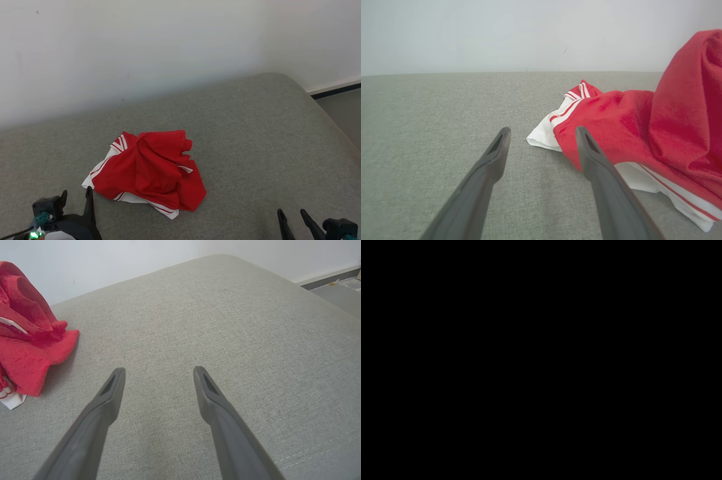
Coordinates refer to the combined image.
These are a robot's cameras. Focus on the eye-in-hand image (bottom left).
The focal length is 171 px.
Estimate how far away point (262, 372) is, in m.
0.194
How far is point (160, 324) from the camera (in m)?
0.267
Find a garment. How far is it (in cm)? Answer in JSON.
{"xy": [1, 330], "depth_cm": 19.3}
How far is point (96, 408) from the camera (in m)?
0.078
